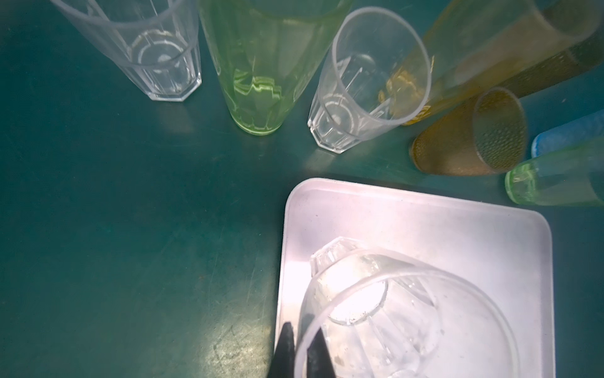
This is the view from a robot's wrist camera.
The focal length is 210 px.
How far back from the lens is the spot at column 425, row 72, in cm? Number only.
16.1

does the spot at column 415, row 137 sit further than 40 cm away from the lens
no

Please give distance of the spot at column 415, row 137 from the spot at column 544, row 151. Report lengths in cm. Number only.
20.1

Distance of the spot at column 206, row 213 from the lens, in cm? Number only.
20.2

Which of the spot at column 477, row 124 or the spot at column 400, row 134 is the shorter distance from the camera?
spot at column 477, row 124

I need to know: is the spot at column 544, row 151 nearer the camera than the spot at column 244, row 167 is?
no

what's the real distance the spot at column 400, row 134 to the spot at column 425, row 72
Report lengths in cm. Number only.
10.5

